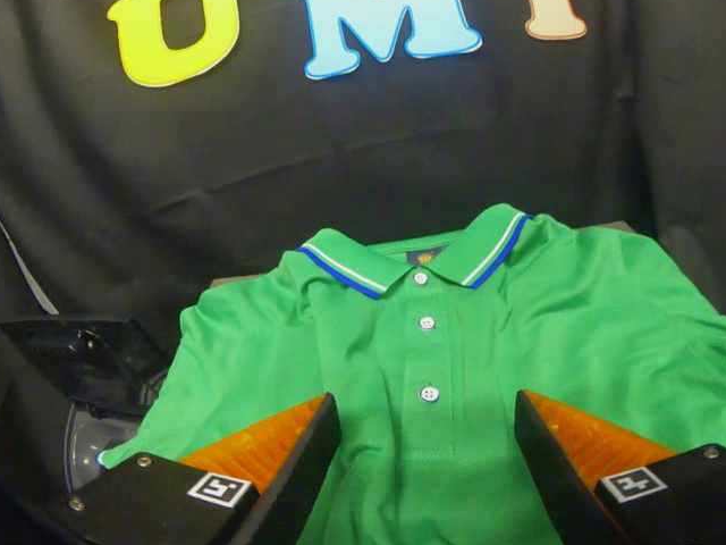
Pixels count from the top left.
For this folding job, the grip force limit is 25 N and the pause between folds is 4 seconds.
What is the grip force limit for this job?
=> The grip force limit is 25 N.
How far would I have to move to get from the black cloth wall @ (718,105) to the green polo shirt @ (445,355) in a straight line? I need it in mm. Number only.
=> 836
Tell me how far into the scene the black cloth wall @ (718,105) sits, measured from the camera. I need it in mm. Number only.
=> 414
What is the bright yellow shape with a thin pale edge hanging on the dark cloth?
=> A cut-out letter
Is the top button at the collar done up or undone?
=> The top button at the collar is done up.
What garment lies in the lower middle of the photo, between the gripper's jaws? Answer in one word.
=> Shirt
